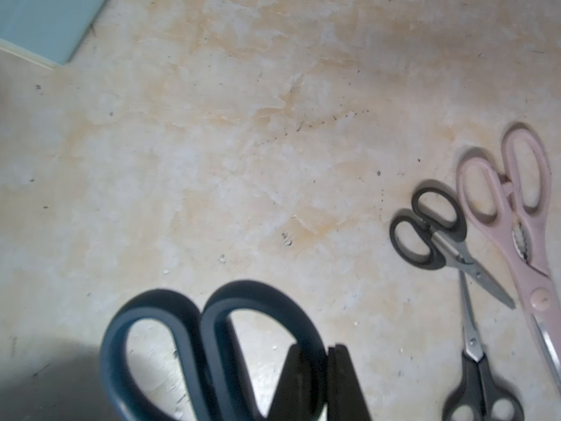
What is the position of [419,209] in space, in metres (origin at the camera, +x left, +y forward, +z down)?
(-0.113, 0.237, -0.001)

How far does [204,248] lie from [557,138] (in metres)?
0.30

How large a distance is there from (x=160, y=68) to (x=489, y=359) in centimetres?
34.5

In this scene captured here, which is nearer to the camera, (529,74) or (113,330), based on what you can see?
(113,330)

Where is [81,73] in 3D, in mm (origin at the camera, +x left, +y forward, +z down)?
(157, 254, -102)

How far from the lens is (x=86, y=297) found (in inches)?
10.50

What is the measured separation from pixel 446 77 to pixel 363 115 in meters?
0.07

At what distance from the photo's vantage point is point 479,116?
228 mm

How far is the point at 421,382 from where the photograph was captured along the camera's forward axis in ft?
0.81

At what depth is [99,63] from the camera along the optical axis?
25.2 cm

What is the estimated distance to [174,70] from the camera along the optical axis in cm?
24.8

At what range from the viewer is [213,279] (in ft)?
0.84

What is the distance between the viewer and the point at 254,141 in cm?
24.6

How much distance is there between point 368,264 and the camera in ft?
0.80

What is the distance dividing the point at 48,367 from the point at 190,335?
0.25 metres

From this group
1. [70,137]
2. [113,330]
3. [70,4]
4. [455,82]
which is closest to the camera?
[113,330]

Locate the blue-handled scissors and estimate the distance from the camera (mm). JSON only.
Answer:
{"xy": [207, 360], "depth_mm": 98}
